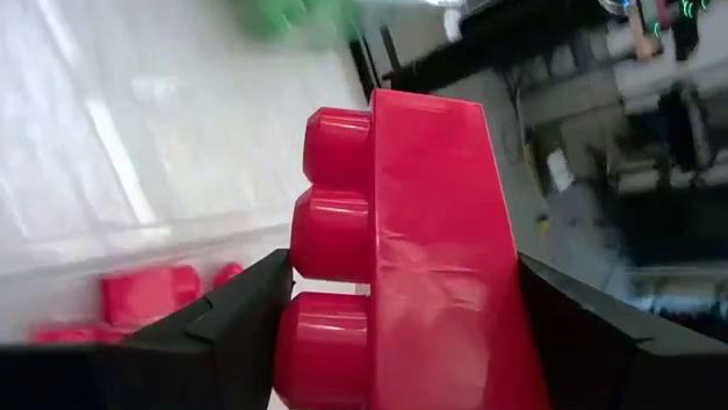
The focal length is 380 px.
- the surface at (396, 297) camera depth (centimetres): 8.7
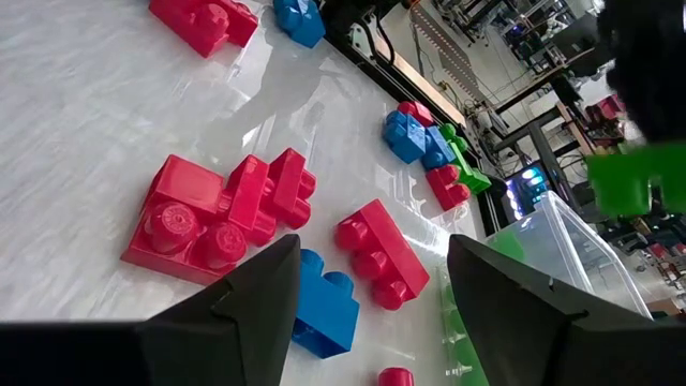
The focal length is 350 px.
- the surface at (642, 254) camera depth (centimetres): 370.3
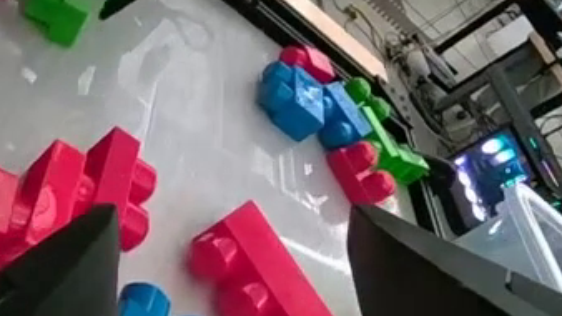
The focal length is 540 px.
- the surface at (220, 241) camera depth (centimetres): 32.0
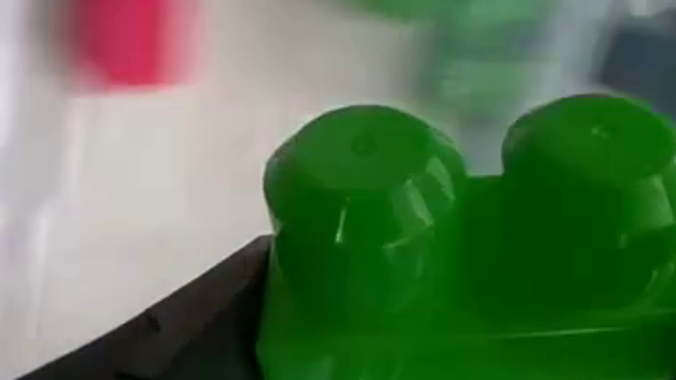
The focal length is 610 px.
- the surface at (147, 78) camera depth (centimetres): 21.7
